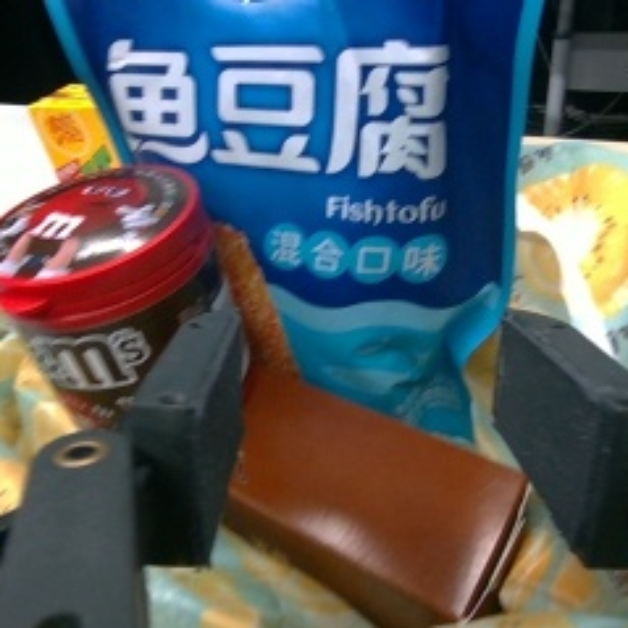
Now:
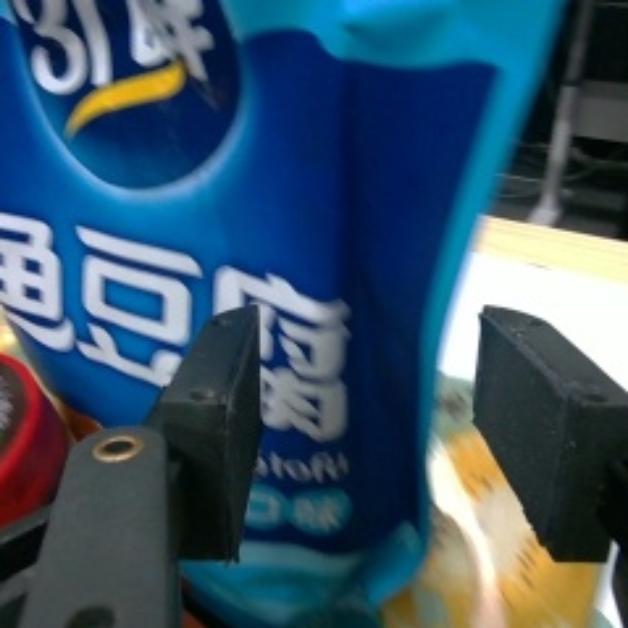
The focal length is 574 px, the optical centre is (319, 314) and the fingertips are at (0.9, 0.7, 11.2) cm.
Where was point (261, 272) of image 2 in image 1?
[378, 42]
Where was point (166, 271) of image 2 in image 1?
[294, 64]
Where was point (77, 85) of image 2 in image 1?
out of view
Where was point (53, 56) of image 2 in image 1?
out of view
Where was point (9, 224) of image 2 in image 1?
[149, 59]
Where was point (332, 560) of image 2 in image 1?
[430, 316]
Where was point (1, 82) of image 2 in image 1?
out of view
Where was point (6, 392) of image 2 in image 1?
[169, 179]
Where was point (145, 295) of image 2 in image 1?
[276, 89]
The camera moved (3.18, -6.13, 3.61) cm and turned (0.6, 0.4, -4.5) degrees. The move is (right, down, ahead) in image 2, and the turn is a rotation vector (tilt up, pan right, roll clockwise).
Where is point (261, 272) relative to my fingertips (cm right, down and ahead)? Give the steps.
Match in image 1: (378, 42)
Lens distortion: small
With the camera's turn undone = (378, 42) rotated by (-0.6, -0.4, 4.5) degrees = (394, 55)
Parallax in y = 55 - 272 = -217 px
Pixels from centre = 55 - 314 = -259 px
Depth = (focal length * move down - pixels from centre * move ahead) / parallax = (574 * (-6.13) - (-259) * 3.61) / (-217) = (-3518.62 - (-934.99)) / (-217) = -2583.63 / (-217) = 11.9 cm
Right of the camera = (x - centre x) * depth / focal length = (261 - 319) * 11.9 / 574 = -1.2 cm
Down from the camera = (y - centre y) * depth / focal length = (272 - 314) * 11.9 / 574 = -0.9 cm
Offset = (right, down, depth) - fingertips = (-1.2, -0.9, 11.9) - (0.9, 0.7, 11.2) = (-2.1, -1.6, 0.7) cm
Is that point where the fingertips would close? maybe
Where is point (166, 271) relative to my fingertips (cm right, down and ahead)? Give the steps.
Match in image 1: (294, 64)
Lens distortion: small
With the camera's turn undone = (294, 64) rotated by (-0.6, -0.4, 4.5) degrees = (309, 70)
Parallax in y = 70 - 271 = -201 px
Pixels from centre = 70 - 314 = -244 px
Depth = (focal length * move down - pixels from centre * move ahead) / parallax = (574 * (-6.13) - (-244) * 3.61) / (-201) = (-3518.62 - (-880.84)) / (-201) = -2637.78 / (-201) = 13.1 cm
Right of the camera = (x - centre x) * depth / focal length = (166 - 319) * 13.1 / 574 = -3.5 cm
Down from the camera = (y - centre y) * depth / focal length = (271 - 314) * 13.1 / 574 = -1.0 cm
Offset = (right, down, depth) - fingertips = (-3.5, -1.0, 13.1) - (0.9, 0.7, 11.2) = (-4.4, -1.7, 1.9) cm
Is that point where the fingertips would close? no
